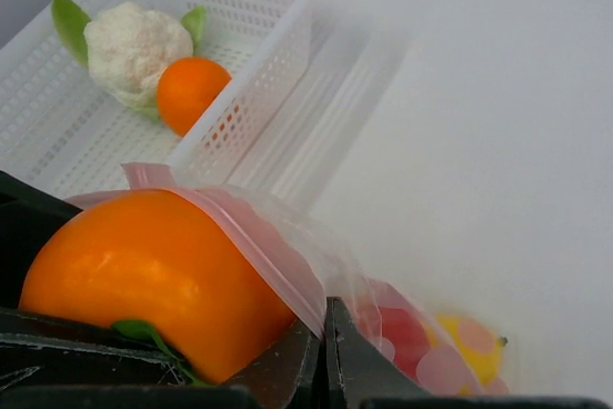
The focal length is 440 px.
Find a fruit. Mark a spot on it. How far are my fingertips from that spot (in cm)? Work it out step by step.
Where the fingertips would meet: at (324, 306), depth ≈ 14.9 cm
Fruit: at (191, 82), depth ≈ 38.9 cm
Ahead = object depth − fingertip depth = 38.9 − 14.9 = 24.0 cm
Right of the fingertips ≈ -12.5 cm
Down from the fingertips ≈ -16.8 cm
Total distance = √(ahead² + right² + down²) = √(24.0² + (-12.5)² + (-16.8)²) = 31.9 cm
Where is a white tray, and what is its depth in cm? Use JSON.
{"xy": [52, 131], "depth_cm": 47.9}
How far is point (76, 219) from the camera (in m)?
0.128
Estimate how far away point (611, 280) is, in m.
0.318
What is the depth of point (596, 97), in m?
0.392
